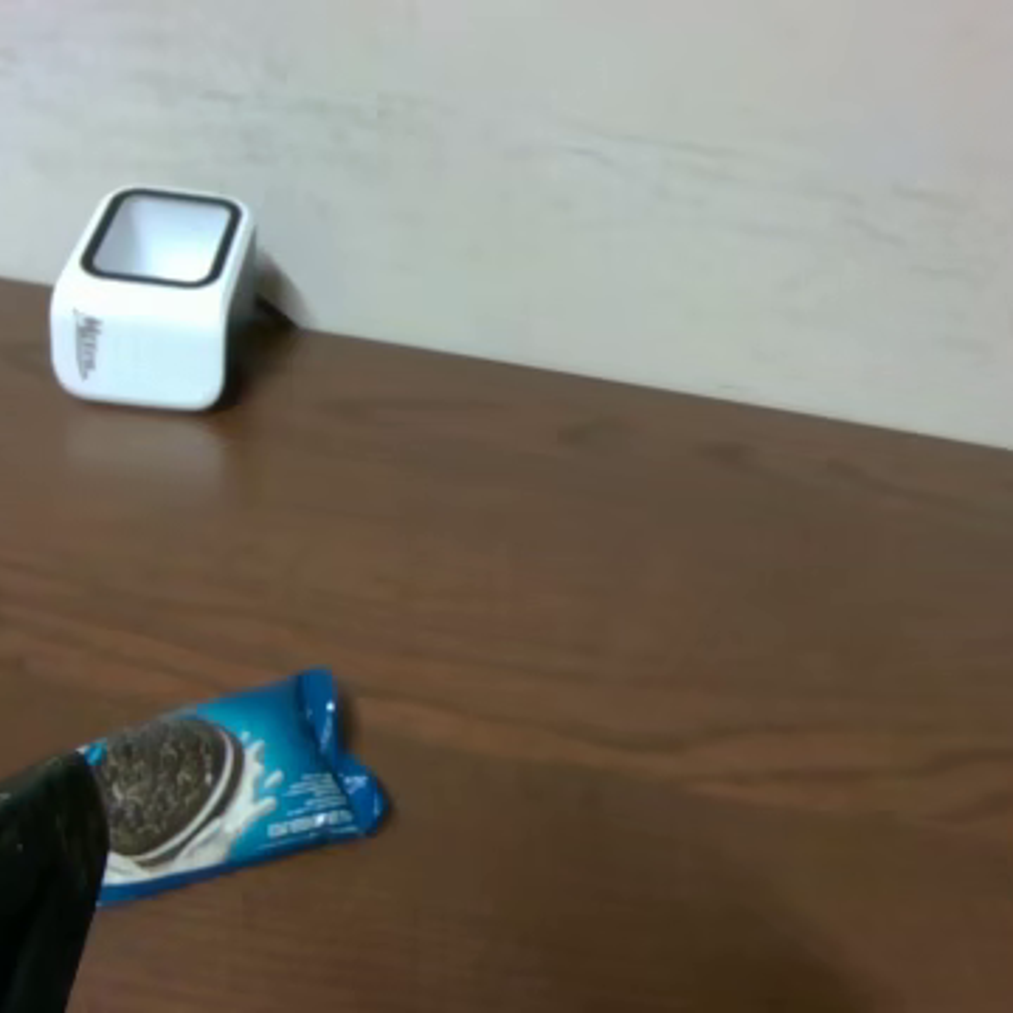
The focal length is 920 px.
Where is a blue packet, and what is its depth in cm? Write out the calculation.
Pixel: (234, 786)
Opposite edges: (202, 703), (245, 861)
Size in pixels = √((245 - 202)² + (861 - 703)²) = 164 px
Physical size ≈ 4.6 cm
Depth = focal length · physical size / size in pixels = 920 · 4.6 / 164 = 25.8 cm
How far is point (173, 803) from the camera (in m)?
0.247
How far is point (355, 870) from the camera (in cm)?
27.1
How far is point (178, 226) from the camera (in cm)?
50.4
